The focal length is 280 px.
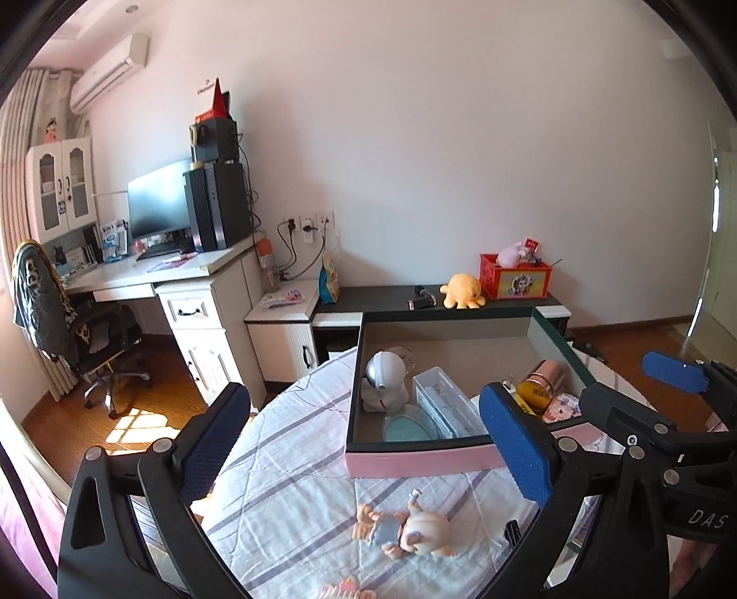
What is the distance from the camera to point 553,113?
39.13 inches

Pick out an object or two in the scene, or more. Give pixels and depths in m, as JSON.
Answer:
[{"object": "white computer desk", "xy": [184, 272], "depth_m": 0.905}, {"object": "box", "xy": [417, 461], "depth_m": 0.221}, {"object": "small doll", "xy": [406, 530], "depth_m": 0.164}, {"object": "striped bedsheet", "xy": [286, 461], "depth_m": 0.253}]

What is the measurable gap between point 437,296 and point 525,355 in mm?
934

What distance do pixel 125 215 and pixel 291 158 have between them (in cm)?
128.3

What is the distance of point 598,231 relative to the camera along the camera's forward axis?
4.045 feet

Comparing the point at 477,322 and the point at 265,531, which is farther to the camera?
the point at 477,322

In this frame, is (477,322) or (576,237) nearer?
(477,322)

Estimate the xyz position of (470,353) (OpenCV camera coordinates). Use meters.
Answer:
(0.162, 0.075, 0.400)

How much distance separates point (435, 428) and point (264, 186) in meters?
1.364

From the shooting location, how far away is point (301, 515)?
197mm

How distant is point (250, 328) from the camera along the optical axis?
1.175 meters

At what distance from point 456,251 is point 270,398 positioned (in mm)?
1191

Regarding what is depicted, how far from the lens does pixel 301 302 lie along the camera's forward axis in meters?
1.223

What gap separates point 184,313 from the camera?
38.30 inches

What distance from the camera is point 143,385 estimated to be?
135.1 cm

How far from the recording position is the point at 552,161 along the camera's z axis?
1.114 meters

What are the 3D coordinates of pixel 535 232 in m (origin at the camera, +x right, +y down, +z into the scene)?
(0.927, -0.380, 1.288)

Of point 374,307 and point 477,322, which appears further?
point 374,307
